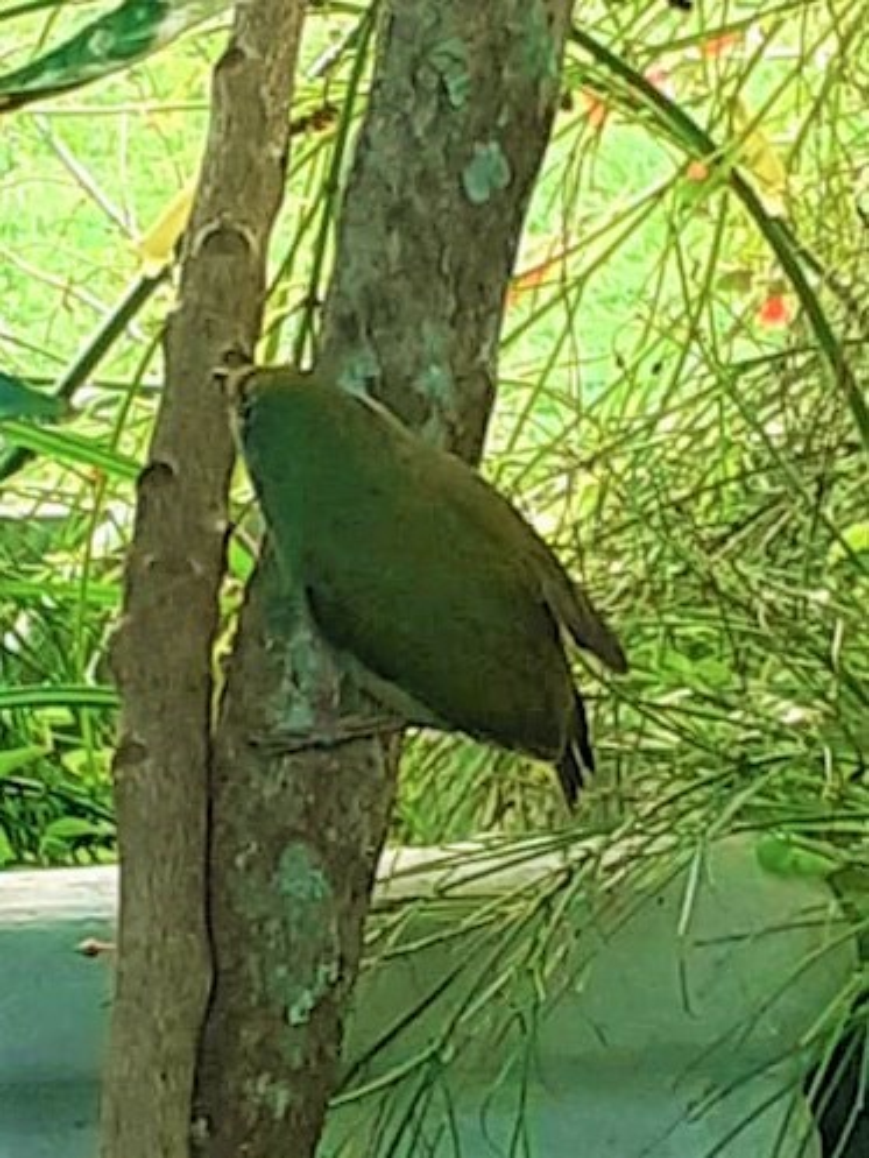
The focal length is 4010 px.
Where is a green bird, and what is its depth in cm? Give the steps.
Location: (420, 574)
Edges: (243, 383), (592, 770)
Size in the image = √((592 − 243)² + (770 − 383)²) = 521 px
Real size ≈ 10.9 cm
Depth = focal length × real size ÷ size in the image = 4010 × 10.9 ÷ 521 = 83.9 cm
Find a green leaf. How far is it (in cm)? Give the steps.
Location: (793, 856)
Edges: (756, 846), (839, 867)
Size in the image = √((839 − 756)² + (867 − 846)²) = 86 px
Real size ≈ 2.3 cm
Depth = focal length × real size ÷ size in the image = 4010 × 2.3 ÷ 86 = 107.2 cm
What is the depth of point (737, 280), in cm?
127.5
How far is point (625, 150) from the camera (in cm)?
142.7
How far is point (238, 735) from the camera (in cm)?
86.8
